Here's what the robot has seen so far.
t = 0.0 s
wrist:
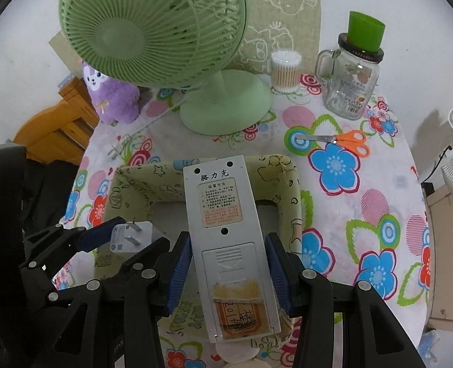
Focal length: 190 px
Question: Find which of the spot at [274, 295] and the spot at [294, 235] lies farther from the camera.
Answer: the spot at [294, 235]

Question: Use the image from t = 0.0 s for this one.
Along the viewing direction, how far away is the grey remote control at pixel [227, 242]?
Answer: 110 millimeters

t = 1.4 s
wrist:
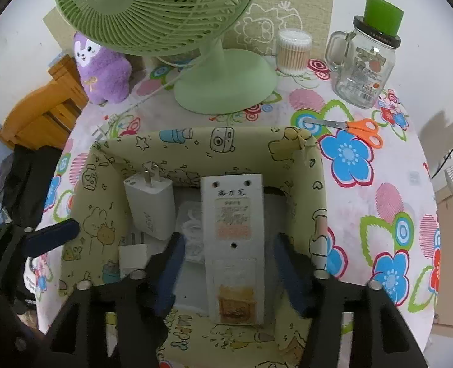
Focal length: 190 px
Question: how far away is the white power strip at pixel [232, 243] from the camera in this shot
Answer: 137 millimeters

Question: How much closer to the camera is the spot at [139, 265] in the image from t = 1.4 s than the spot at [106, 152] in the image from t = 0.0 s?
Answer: 198 millimeters

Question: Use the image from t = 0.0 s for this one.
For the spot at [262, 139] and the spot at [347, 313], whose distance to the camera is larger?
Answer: the spot at [262, 139]

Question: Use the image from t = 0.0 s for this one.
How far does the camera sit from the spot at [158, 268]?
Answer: 81 millimeters

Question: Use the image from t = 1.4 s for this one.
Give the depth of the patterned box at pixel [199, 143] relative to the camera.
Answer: 135 millimeters

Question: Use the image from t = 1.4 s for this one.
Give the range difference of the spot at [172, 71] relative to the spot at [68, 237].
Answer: 222 millimeters

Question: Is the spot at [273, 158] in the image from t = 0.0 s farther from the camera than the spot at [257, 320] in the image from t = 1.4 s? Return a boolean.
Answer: true

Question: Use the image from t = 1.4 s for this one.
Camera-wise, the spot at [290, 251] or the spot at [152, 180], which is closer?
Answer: the spot at [290, 251]

